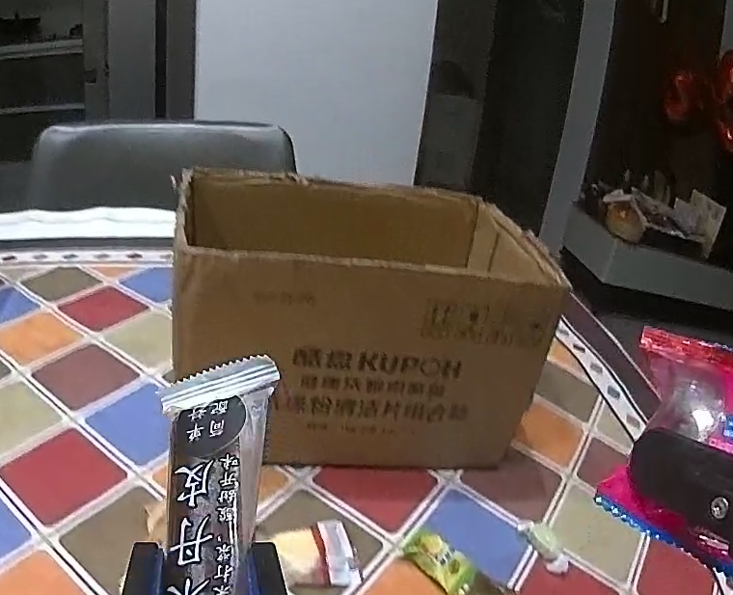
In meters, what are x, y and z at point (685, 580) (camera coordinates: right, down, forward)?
(0.247, 0.181, 0.353)

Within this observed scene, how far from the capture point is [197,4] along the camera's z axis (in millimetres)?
1275

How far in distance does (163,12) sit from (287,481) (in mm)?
1314

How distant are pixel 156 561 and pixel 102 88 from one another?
1.73m

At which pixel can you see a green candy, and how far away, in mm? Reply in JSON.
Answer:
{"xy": [442, 558], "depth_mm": 317}

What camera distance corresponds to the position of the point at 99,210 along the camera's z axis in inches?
28.41

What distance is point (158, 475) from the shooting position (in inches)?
13.53

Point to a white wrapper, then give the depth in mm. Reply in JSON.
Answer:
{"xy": [321, 555], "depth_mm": 304}

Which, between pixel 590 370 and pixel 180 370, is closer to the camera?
pixel 180 370

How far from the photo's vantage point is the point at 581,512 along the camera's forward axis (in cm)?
39.4

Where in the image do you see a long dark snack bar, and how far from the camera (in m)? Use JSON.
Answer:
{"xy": [210, 526], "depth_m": 0.110}

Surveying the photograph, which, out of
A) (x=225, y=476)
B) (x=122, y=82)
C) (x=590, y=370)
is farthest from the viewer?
(x=122, y=82)

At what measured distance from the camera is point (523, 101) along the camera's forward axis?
3207 mm

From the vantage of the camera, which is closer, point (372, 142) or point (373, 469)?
point (373, 469)

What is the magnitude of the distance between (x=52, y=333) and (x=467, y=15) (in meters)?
3.61

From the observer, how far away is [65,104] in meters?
2.97

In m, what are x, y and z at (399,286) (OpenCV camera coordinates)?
(0.018, -0.006, 0.319)

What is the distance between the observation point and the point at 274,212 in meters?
0.43

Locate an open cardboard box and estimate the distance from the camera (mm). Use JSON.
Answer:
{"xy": [364, 352], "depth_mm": 335}

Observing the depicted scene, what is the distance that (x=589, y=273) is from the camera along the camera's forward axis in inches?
99.92

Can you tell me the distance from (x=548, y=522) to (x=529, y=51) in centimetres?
325.1
